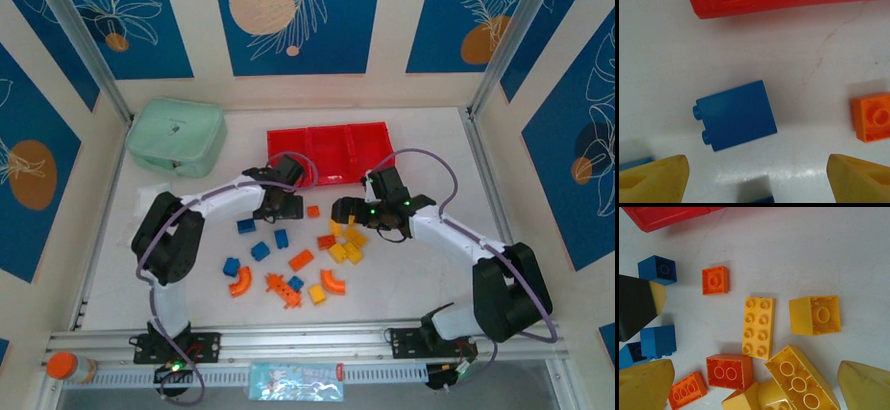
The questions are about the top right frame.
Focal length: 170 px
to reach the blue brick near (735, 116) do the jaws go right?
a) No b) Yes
a
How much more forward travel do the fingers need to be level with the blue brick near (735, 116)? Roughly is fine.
10 millimetres
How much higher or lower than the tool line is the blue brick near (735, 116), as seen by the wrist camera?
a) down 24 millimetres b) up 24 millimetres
b
